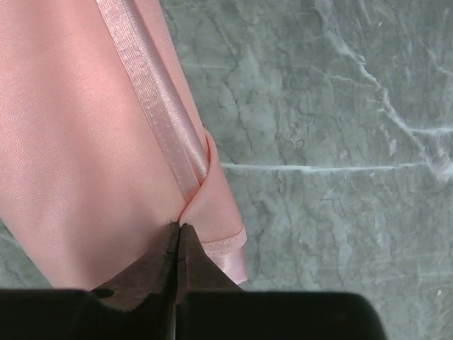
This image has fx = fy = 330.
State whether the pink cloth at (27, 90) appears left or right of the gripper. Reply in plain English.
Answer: Left, judging by the image.
